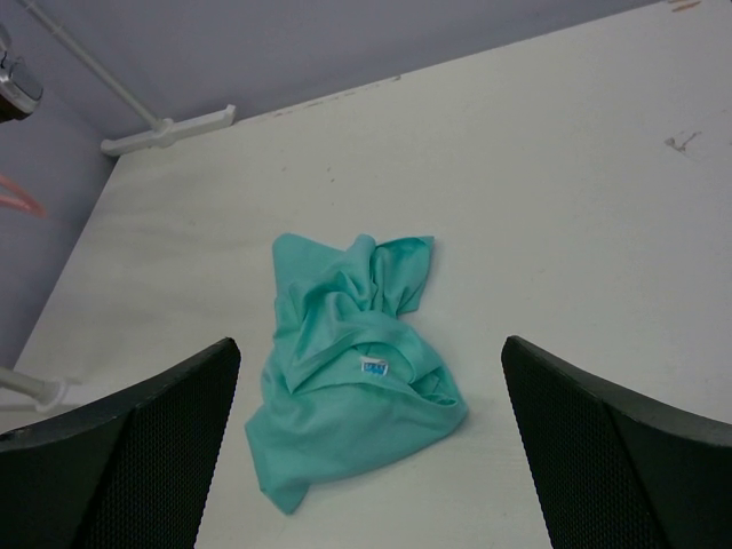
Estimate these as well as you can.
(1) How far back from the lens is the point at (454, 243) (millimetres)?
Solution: 543 mm.
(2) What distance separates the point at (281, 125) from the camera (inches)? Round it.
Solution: 32 in.
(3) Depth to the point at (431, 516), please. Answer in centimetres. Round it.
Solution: 41 cm.
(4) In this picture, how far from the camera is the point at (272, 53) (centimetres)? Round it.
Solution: 78 cm.
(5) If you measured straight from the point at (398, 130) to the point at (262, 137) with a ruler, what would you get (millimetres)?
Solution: 275 mm.
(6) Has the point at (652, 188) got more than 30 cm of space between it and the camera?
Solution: Yes.
